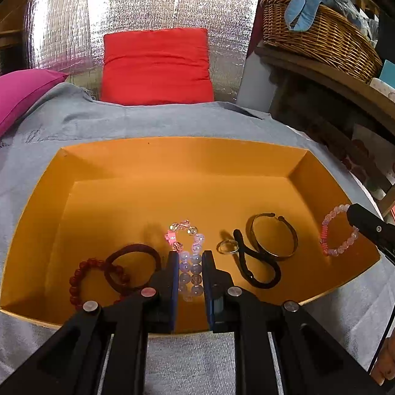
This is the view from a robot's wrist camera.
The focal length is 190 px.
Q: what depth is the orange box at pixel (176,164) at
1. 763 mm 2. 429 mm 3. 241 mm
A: 3
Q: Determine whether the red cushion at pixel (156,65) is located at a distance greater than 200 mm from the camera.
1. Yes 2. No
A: 1
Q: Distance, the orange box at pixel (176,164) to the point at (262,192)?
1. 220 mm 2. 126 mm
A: 2
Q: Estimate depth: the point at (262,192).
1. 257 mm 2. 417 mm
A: 1
